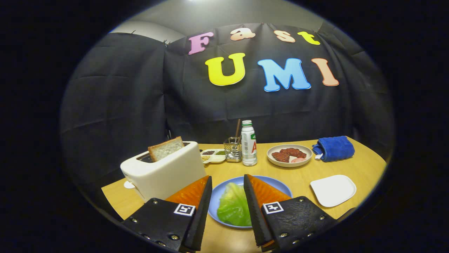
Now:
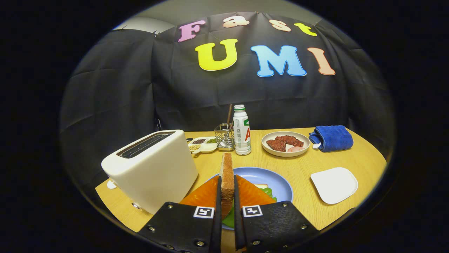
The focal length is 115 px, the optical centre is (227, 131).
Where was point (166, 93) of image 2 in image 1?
[177, 106]
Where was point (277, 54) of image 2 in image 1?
[283, 67]
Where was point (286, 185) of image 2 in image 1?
[288, 192]
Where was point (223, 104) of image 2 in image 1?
[232, 118]
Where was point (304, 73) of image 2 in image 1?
[309, 86]
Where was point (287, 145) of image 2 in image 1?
[290, 157]
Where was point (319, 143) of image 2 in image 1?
[321, 154]
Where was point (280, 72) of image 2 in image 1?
[286, 86]
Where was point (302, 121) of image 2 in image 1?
[306, 134]
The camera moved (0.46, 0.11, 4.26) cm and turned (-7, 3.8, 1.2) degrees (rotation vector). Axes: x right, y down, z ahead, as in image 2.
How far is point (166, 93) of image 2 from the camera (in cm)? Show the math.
Match in image 1: (177, 106)
Lens distortion: too large to triangulate
Depth ≈ 74.6 cm
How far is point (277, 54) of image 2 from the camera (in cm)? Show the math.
Match in image 1: (283, 67)
Lens distortion: too large to triangulate
Depth ≈ 53.2 cm
